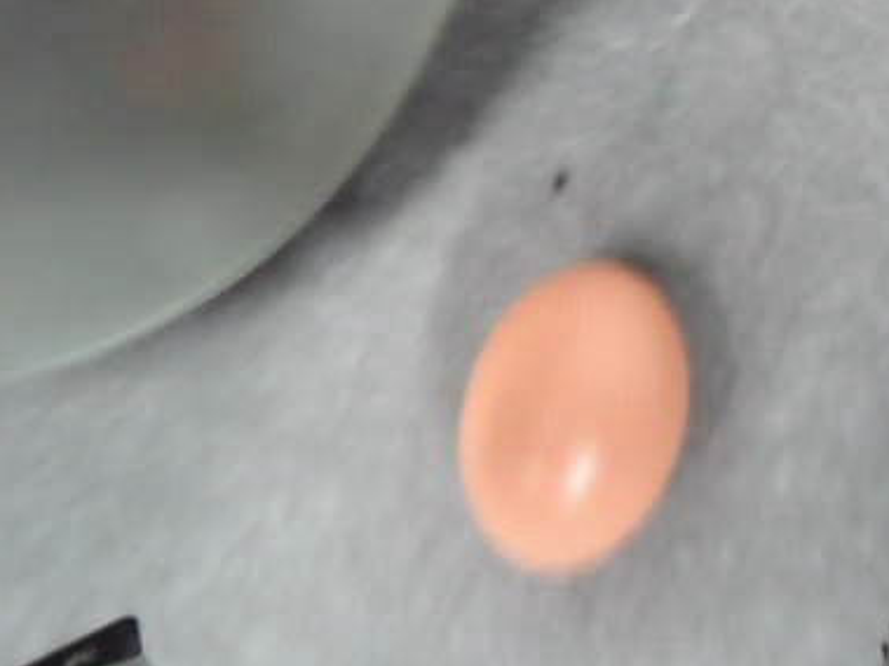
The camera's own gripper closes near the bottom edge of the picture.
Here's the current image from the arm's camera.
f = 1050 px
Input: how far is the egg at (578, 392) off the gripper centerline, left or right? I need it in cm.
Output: 1.1 cm to the right
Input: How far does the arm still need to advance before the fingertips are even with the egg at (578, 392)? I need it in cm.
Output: about 7.1 cm
